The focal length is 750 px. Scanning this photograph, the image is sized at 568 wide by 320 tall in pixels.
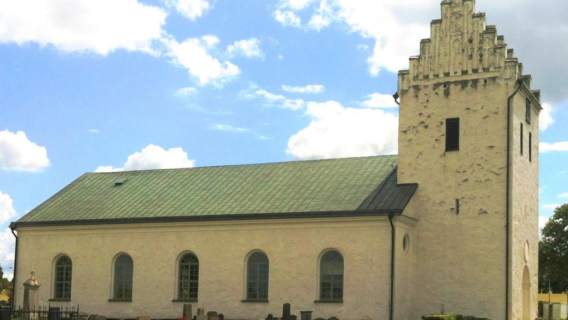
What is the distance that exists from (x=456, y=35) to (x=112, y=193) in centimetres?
1983

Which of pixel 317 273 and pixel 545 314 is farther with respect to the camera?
pixel 545 314

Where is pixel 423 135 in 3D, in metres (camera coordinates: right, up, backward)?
(6.42, 1.13, -34.73)

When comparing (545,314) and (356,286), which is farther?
(545,314)

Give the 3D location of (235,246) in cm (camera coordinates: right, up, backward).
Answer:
(-224, -399, -3507)

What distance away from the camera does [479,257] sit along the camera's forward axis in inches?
1291

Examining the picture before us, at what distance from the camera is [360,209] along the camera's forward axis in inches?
1287

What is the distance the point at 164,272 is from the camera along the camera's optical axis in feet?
119

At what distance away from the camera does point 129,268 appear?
37367 mm

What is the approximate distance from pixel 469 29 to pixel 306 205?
429 inches

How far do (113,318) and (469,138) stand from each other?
744 inches

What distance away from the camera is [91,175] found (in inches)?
1750

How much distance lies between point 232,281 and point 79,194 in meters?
12.1

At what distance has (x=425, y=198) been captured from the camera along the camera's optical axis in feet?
112

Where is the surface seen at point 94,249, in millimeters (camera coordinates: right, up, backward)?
(-9472, -4458, -37904)

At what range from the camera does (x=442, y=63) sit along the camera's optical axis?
3464 centimetres

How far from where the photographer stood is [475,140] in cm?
3363

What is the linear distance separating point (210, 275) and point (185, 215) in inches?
121

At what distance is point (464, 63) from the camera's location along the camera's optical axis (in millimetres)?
34108

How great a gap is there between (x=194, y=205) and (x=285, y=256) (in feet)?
19.1
